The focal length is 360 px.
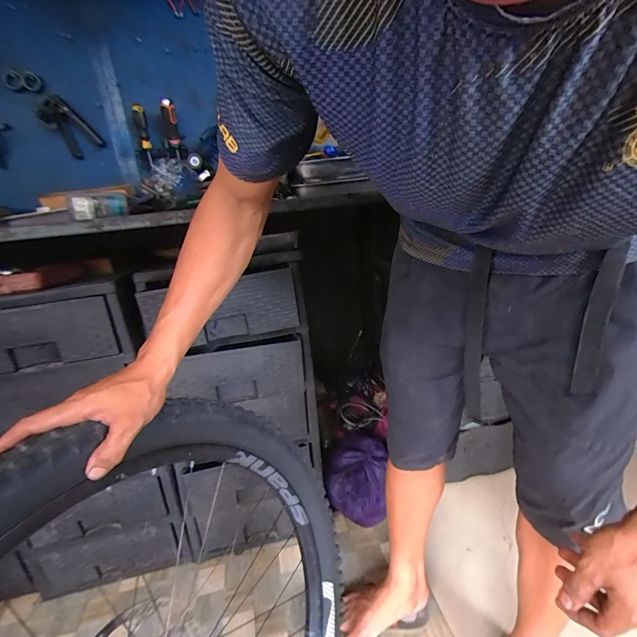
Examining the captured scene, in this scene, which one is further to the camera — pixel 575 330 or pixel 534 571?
pixel 534 571

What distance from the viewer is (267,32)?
231mm

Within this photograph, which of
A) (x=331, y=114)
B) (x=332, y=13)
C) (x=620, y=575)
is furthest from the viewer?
(x=620, y=575)

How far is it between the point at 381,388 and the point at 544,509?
0.795m

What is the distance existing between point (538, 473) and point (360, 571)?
601 millimetres

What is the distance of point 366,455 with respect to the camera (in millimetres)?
1034

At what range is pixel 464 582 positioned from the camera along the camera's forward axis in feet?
2.732

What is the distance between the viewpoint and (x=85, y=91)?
99.1 cm

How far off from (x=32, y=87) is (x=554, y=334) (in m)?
1.279

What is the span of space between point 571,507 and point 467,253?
14.54 inches

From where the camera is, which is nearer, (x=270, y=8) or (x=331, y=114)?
(x=270, y=8)

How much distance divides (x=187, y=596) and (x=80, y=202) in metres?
0.890

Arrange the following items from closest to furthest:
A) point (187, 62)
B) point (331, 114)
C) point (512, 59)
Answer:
point (512, 59)
point (331, 114)
point (187, 62)

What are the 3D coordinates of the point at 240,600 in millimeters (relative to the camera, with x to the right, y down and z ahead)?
(-182, 659, 829)

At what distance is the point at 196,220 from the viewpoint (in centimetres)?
41.8

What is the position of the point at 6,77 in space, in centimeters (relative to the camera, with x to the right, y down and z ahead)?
(-76.9, -59.5, 87.7)

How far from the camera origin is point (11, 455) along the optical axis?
1.048 ft

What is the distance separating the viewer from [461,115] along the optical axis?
0.701 ft

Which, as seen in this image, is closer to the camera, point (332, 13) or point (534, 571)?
point (332, 13)

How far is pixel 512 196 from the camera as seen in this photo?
0.808 ft

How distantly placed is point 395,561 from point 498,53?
0.853 m

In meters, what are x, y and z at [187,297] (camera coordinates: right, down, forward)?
(-0.154, -0.025, 0.418)

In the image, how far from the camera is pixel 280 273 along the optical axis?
74.1 cm
